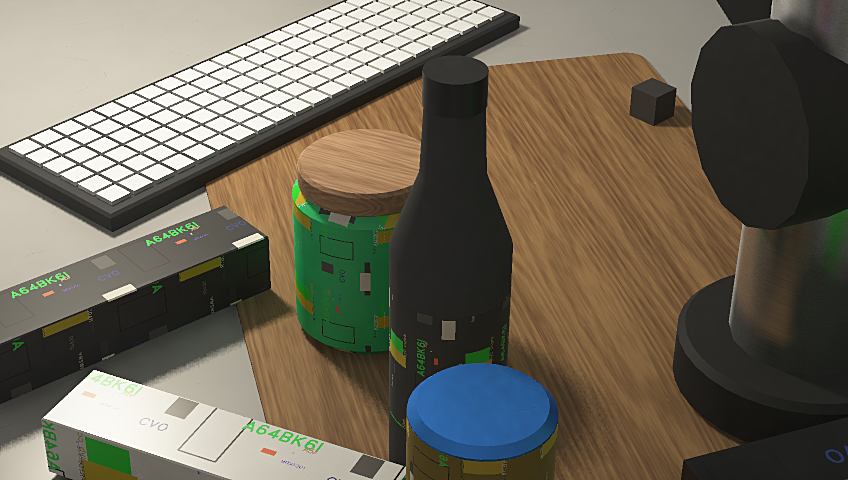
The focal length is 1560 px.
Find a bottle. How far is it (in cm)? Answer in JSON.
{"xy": [447, 246], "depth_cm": 72.6}
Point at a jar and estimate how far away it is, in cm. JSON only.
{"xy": [349, 233], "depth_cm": 86.0}
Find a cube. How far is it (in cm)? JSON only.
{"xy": [652, 101], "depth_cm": 114.6}
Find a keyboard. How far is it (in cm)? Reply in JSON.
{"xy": [242, 104], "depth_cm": 114.6}
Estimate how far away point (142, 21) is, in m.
1.308
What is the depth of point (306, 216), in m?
0.871
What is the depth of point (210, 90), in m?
1.164
